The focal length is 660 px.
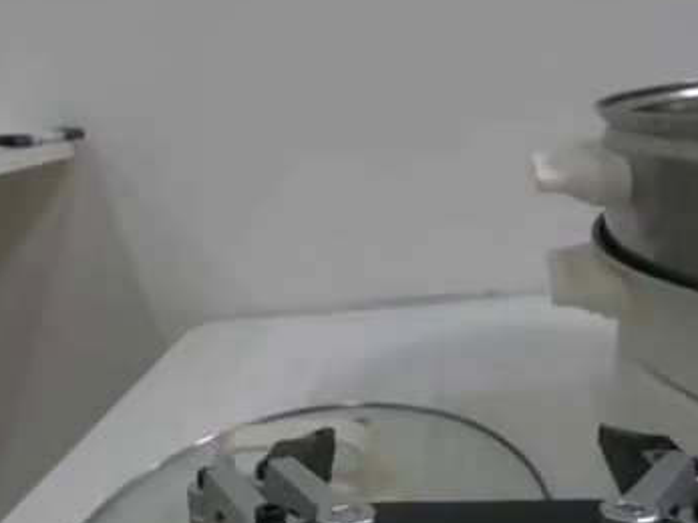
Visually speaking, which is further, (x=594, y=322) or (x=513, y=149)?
(x=513, y=149)

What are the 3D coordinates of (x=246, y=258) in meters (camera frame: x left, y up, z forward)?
(0.109, 0.003, 0.745)

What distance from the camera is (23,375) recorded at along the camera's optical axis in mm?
835

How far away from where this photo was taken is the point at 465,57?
64.4cm

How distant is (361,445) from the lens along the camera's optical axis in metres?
0.36

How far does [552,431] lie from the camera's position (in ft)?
1.47

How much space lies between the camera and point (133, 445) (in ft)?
1.71

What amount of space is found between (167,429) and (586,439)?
0.32 m

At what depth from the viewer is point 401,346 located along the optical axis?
0.62m

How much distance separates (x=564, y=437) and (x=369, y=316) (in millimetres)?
307

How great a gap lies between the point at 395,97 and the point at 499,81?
4.14 inches

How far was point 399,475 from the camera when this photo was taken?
42.0 cm

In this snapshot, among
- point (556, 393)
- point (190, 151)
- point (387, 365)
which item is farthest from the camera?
point (190, 151)

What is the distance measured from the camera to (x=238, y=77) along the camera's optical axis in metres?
0.69

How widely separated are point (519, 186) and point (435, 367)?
8.77 inches

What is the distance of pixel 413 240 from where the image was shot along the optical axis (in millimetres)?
707

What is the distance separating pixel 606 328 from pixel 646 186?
330 mm

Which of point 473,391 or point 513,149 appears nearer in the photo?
point 473,391

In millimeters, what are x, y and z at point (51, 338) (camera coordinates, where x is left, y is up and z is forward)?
(342, -91, 814)

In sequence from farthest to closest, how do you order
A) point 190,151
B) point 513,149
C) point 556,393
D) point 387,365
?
point 190,151, point 513,149, point 387,365, point 556,393

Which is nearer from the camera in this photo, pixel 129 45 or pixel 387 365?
pixel 387 365

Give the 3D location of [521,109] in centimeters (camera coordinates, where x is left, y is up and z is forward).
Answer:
(-17.3, 15.1, 64.8)

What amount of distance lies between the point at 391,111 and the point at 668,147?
42.8cm
